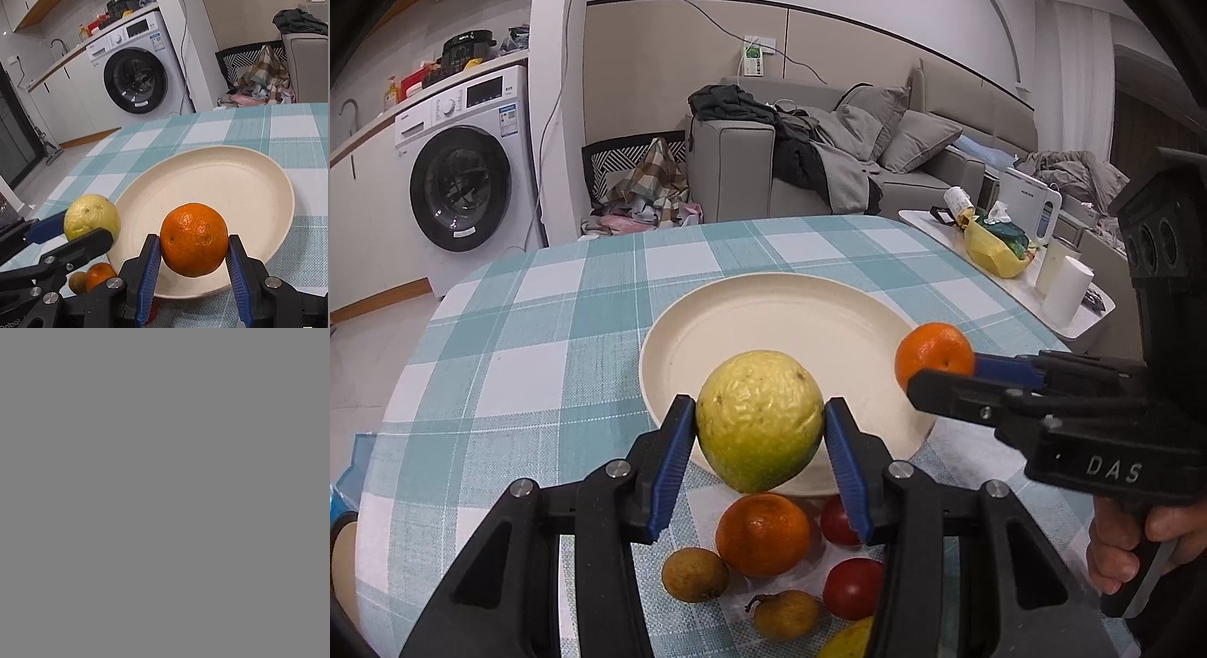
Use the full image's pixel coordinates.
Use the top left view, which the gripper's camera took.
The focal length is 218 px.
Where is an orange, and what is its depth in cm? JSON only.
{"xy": [194, 238], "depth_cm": 10.4}
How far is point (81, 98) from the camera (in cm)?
157.5
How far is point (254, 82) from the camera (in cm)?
140.0
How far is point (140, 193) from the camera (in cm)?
27.3
